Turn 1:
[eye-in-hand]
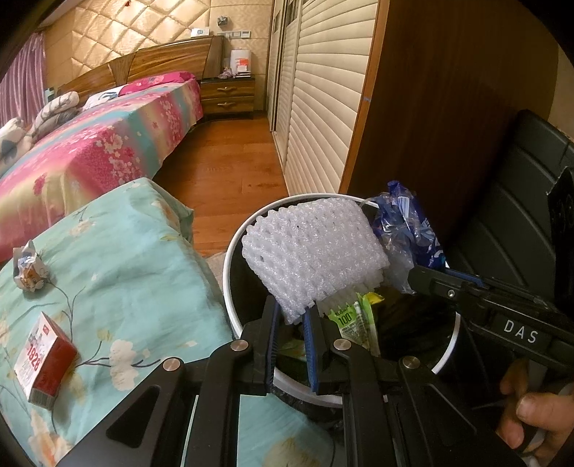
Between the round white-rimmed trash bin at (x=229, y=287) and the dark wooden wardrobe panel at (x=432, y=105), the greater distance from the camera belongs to the dark wooden wardrobe panel.
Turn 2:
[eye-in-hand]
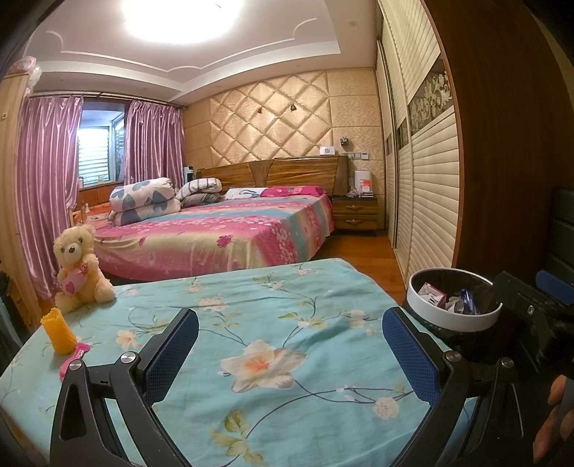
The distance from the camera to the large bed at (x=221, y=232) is 906mm.
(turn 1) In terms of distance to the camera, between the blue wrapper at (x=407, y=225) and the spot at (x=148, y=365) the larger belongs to the blue wrapper at (x=407, y=225).
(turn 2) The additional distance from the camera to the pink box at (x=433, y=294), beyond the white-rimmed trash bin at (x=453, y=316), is 64mm.
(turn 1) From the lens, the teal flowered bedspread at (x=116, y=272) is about 181mm away.
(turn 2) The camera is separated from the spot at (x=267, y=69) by 2213mm.
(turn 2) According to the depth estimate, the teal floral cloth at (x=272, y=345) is 302mm from the camera.
